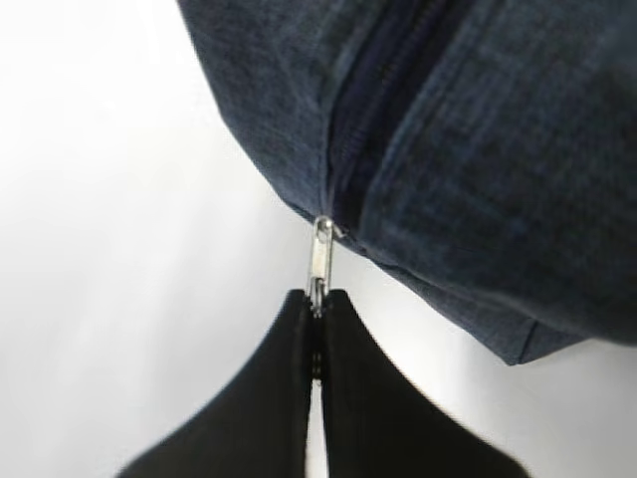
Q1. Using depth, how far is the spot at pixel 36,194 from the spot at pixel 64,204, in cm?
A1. 2.6 centimetres

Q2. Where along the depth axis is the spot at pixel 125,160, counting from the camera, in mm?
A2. 288 millimetres

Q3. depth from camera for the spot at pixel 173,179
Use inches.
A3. 10.7 inches

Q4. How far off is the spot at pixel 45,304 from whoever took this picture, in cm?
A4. 29.0 centimetres

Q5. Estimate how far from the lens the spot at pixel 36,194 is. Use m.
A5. 0.311 metres

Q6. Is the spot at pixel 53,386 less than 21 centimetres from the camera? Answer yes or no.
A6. No

